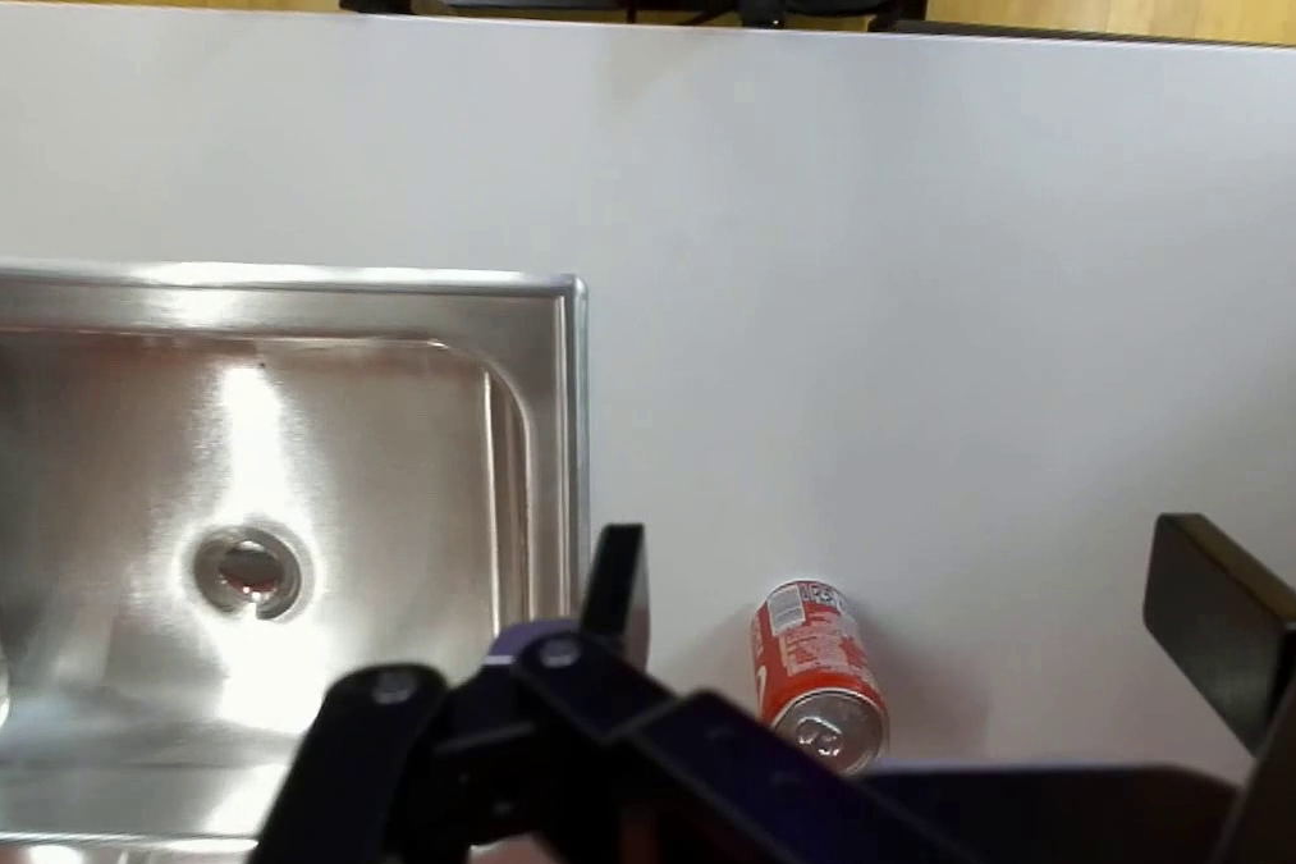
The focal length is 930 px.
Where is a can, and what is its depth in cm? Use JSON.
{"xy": [810, 647], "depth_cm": 43.9}
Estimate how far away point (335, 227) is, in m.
0.44
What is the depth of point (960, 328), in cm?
45.9
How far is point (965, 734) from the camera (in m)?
0.53
